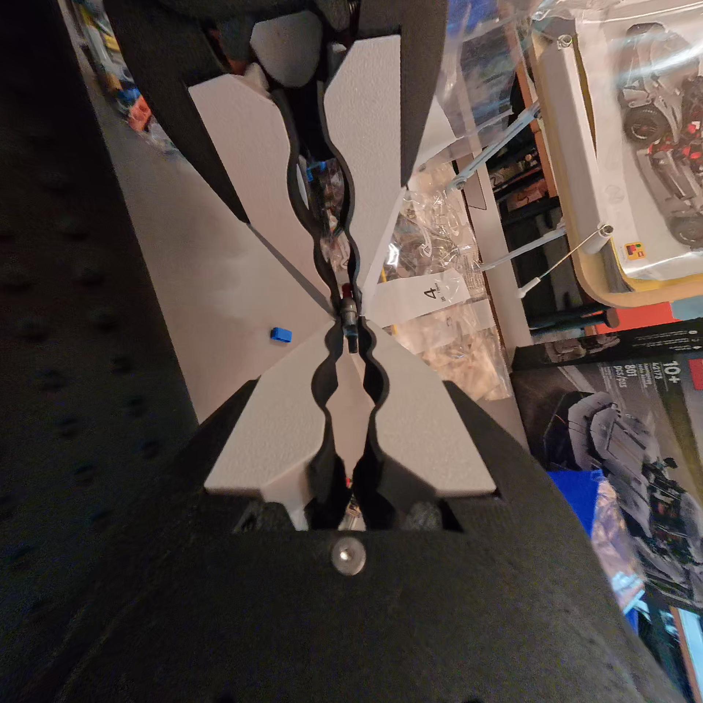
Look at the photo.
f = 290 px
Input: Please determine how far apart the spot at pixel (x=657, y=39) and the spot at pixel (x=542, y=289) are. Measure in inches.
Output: Around 42.1 inches.
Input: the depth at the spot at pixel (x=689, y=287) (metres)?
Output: Around 0.287 metres.
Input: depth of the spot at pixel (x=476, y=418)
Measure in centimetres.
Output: Around 8.1 centimetres.
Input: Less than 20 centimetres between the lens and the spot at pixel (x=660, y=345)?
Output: No.
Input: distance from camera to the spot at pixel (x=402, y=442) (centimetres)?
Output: Around 7.4 centimetres.
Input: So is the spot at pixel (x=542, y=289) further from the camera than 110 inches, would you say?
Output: No.
